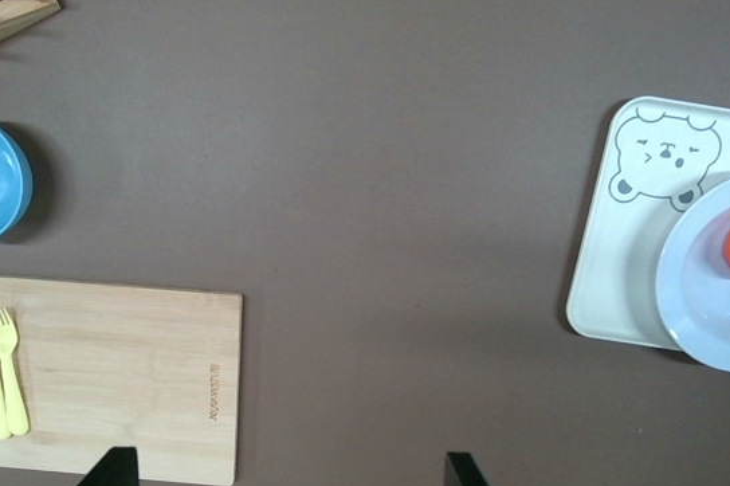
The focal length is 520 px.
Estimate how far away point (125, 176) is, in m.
0.579
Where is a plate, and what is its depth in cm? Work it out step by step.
Position in the image: (703, 305)
Opposite edges: (702, 198), (702, 361)
Apparent size = 361 - 198 = 163 px
Real size ≈ 18.4 cm
Depth = focal length · real size / apparent size = 520 · 18.4 / 163 = 58.7 cm
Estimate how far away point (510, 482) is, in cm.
63.5
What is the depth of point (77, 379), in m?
0.610
